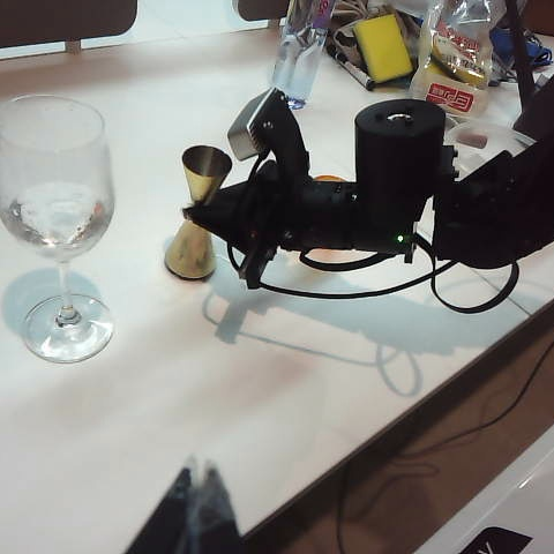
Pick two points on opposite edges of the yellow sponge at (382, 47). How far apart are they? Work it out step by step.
Real size ≈ 7.4 cm
Edge pixels: (362, 54), (403, 41)
Apparent size = √((403 - 362)² + (54 - 41)²) = 43 px
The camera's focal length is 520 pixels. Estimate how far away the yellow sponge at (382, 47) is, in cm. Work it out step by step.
Depth = focal length · real size / apparent size = 520 · 7.4 / 43 = 89.5 cm
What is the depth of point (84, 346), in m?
0.446
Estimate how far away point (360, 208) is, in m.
0.408
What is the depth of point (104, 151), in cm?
33.0
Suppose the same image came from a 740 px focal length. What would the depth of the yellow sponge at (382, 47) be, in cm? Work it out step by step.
Depth = focal length · real size / apparent size = 740 · 7.4 / 43 = 127.3 cm
